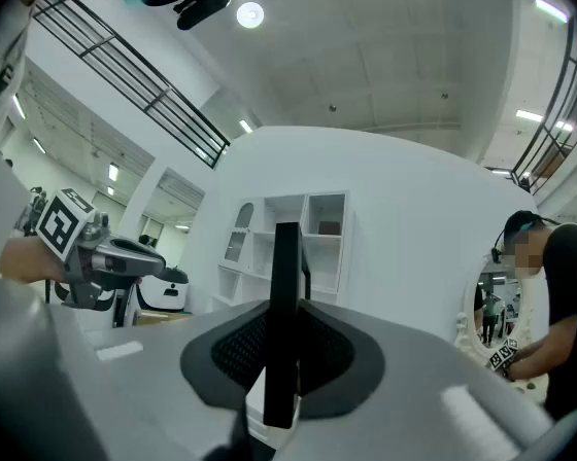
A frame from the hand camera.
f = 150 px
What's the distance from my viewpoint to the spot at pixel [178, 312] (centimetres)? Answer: The distance from the camera to the spot at pixel [178, 312] is 137 cm.
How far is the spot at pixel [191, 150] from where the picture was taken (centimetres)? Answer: From the lens, the spot at pixel [191, 150] is about 222 cm away.
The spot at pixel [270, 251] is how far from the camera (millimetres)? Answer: The range from the camera to the spot at pixel [270, 251] is 1368 mm.
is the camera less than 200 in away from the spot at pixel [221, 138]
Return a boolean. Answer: True
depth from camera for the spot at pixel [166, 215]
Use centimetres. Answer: The spot at pixel [166, 215] lies at roughly 442 cm from the camera.
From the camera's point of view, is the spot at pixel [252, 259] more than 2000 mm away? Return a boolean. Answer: False
